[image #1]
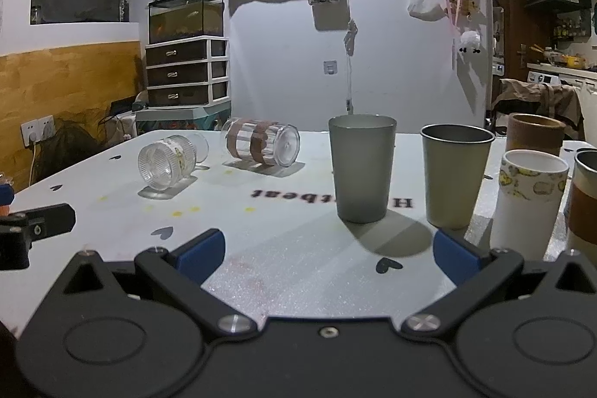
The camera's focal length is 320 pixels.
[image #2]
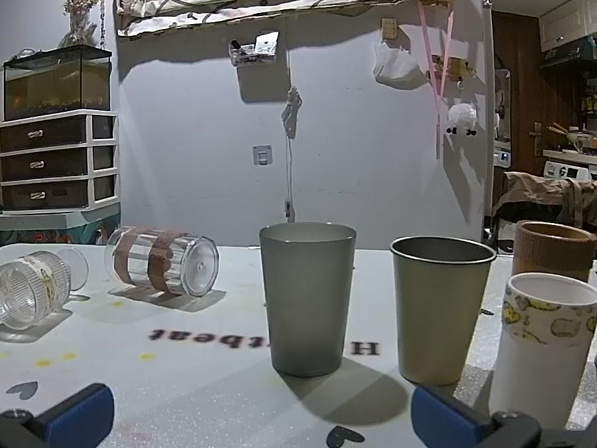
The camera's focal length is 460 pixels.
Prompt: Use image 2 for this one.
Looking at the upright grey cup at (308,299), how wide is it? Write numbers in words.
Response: sixty-six millimetres

